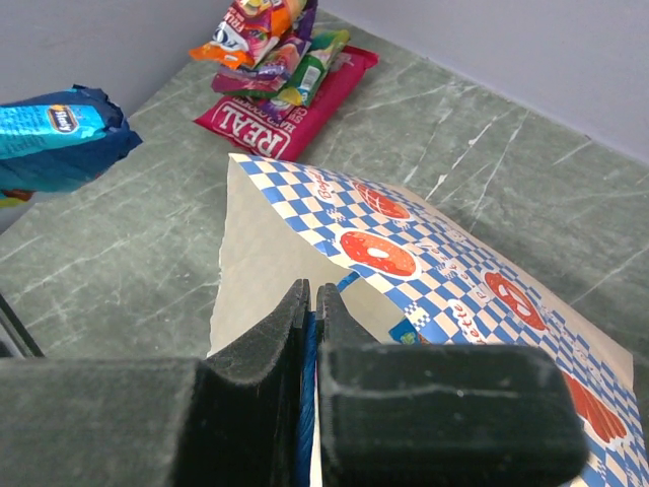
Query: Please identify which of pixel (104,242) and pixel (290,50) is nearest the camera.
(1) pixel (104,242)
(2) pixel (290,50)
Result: 2
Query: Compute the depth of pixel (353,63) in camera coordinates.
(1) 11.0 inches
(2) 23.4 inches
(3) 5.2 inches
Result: 2
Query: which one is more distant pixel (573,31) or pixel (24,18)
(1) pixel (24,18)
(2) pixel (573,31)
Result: 1
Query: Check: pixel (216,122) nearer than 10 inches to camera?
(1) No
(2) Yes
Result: 1
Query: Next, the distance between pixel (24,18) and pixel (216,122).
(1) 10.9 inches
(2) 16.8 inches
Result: 1
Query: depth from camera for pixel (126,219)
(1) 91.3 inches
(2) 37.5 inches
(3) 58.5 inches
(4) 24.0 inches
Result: 4
